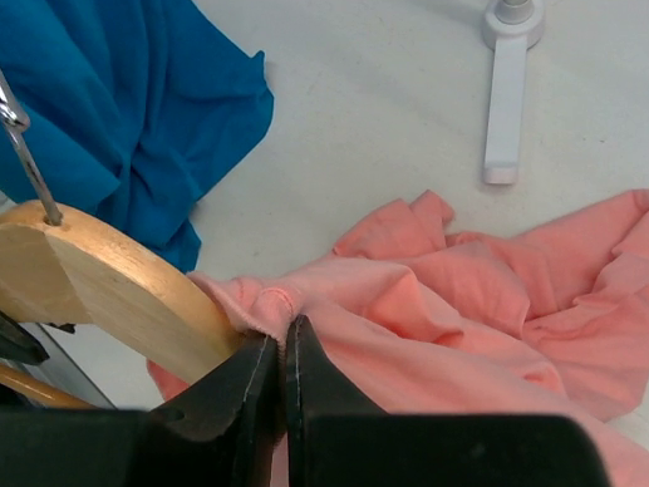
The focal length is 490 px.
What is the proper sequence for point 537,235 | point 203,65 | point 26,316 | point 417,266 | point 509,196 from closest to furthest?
point 26,316
point 417,266
point 537,235
point 509,196
point 203,65

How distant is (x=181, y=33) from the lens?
1.930ft

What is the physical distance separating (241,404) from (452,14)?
567 mm

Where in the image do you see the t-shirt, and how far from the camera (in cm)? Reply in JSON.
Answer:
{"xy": [495, 300], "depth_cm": 38.9}

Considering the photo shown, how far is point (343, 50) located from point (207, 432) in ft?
1.825

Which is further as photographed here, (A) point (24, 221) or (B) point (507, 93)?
(B) point (507, 93)

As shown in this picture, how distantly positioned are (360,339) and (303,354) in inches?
2.70

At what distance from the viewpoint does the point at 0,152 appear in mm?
286

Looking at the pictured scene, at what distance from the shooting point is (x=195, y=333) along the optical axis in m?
0.129

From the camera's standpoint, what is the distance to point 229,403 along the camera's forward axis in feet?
0.264

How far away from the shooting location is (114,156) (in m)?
0.424

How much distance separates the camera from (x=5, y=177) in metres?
0.303

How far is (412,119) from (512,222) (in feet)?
0.485

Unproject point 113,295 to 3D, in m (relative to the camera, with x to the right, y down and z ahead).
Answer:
(-0.058, 0.014, 0.133)

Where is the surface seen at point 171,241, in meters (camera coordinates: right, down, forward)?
(-0.156, -0.002, 0.498)

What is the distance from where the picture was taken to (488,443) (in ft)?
0.109

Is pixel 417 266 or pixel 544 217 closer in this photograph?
pixel 417 266

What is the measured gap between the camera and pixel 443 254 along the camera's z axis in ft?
1.364
